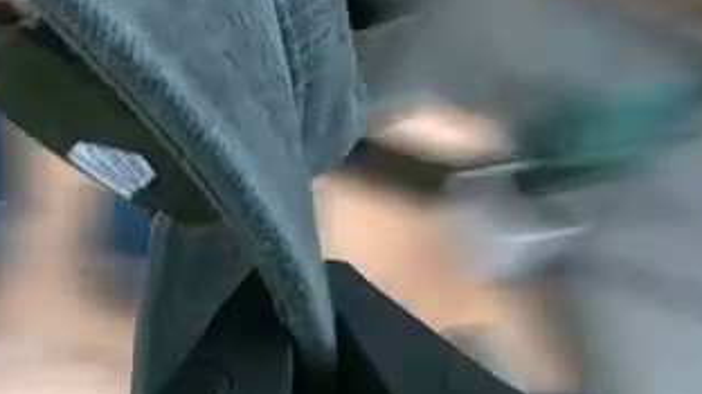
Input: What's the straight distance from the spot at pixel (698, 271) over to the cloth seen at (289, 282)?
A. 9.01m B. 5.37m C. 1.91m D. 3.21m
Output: D
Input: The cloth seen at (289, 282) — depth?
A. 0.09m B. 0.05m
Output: A
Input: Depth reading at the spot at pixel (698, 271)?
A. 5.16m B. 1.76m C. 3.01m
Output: C
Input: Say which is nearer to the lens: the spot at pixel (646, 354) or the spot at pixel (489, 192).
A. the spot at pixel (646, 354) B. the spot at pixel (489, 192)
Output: B
